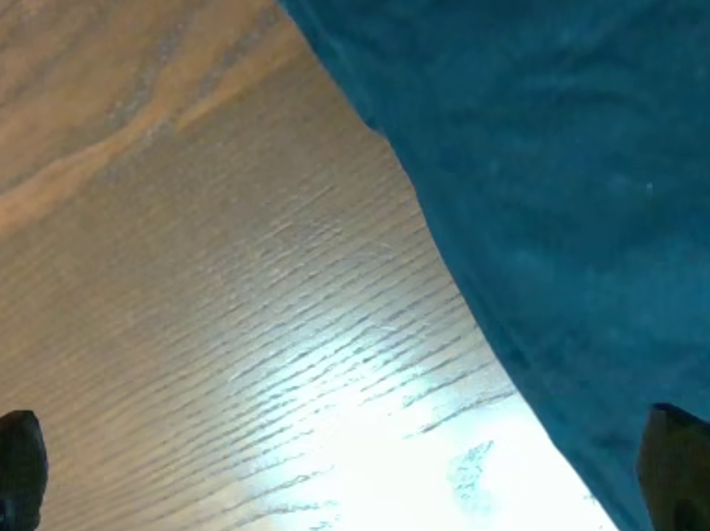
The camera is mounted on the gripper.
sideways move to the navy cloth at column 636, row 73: right: 4.3in
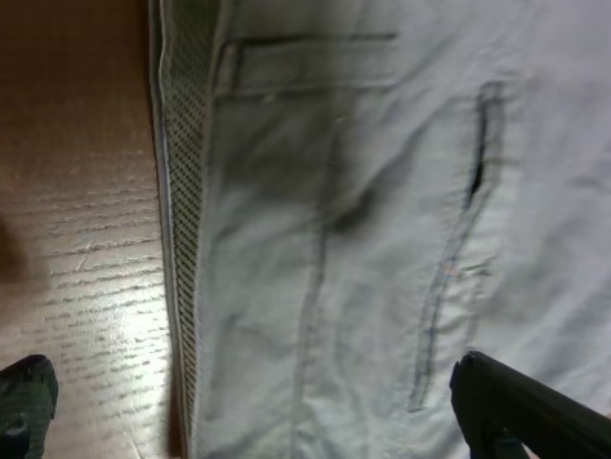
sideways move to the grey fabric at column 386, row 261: right: 1.9in
